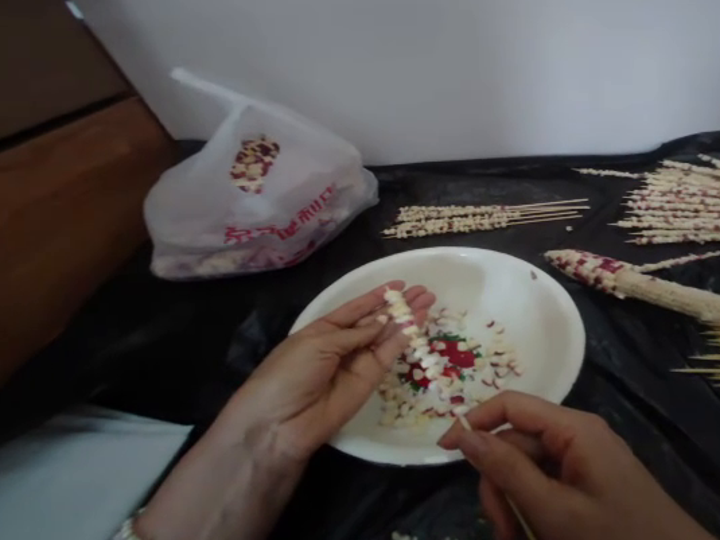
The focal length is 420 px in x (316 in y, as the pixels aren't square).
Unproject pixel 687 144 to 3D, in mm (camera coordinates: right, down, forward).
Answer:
(478, -236, 492)

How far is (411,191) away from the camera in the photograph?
1.922 feet

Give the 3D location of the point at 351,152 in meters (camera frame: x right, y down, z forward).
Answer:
(-0.010, -0.177, 0.478)

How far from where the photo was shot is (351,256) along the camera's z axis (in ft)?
1.729

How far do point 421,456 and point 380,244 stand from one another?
0.312m

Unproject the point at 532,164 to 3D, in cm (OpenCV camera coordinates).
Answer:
(25.9, -20.9, 57.8)

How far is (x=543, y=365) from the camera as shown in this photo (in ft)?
1.018

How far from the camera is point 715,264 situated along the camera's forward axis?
1.090 feet

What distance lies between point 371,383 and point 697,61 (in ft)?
1.983

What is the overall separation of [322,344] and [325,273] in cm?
25.5

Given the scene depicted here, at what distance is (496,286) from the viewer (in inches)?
14.72

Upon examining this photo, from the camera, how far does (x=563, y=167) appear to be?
0.551 m

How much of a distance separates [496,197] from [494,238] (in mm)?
95

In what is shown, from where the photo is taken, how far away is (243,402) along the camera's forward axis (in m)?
0.260

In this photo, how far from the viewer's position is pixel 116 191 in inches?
22.94

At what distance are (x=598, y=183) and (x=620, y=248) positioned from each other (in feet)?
0.516

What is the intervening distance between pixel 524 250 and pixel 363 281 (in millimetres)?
187

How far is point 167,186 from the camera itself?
17.51 inches
